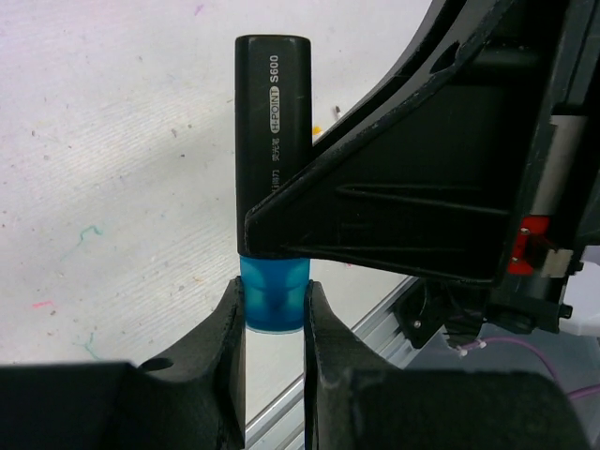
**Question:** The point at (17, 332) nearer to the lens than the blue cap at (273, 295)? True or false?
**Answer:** false

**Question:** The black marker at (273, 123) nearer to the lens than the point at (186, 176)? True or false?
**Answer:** true

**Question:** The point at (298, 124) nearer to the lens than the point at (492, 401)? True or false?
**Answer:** false

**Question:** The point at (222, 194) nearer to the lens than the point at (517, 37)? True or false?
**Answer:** false

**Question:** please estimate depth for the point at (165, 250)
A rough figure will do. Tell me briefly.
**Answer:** Roughly 31 cm.

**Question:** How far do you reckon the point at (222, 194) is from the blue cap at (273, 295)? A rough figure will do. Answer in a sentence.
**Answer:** My estimate is 22 cm.

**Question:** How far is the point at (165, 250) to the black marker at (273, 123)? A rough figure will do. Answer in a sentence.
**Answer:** My estimate is 23 cm.

